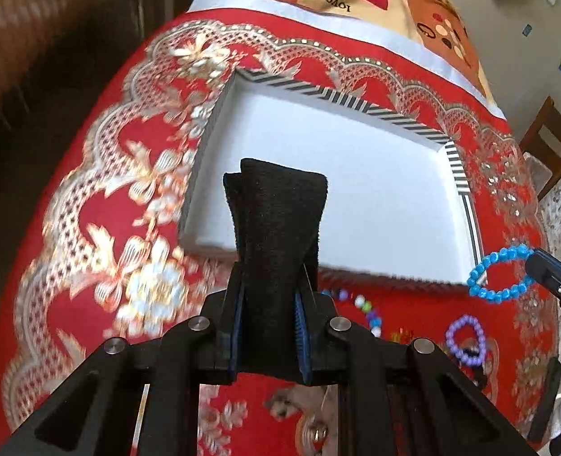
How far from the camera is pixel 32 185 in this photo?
0.29 meters

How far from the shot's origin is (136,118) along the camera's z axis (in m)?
0.27

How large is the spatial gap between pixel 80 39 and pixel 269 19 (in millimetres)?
328

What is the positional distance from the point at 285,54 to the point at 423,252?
0.33 meters

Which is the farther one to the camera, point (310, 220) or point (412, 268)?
point (412, 268)

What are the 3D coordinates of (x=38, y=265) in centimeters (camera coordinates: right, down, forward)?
(-22.2, 4.1, 18.3)

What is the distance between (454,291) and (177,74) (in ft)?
1.45

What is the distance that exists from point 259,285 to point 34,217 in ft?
0.85

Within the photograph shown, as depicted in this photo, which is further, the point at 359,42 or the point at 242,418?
the point at 359,42

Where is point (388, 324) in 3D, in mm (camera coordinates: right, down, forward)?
(104, 94, 242)

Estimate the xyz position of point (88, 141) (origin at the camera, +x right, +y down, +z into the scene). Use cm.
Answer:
(-21.4, -9.4, 24.5)

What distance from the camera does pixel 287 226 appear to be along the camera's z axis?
110 mm

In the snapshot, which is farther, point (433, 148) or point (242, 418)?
point (433, 148)

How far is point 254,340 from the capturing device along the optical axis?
96 mm

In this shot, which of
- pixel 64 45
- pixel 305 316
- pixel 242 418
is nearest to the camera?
pixel 305 316

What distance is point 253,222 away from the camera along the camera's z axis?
0.11m

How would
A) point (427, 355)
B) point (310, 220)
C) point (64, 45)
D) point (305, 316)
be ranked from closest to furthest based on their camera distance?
point (427, 355), point (305, 316), point (310, 220), point (64, 45)

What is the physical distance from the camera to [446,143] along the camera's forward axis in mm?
352

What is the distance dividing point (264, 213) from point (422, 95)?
441mm

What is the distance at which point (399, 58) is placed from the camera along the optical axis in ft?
1.27

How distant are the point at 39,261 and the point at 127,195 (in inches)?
4.47

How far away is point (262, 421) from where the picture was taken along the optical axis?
185mm

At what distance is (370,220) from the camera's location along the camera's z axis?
0.934 ft
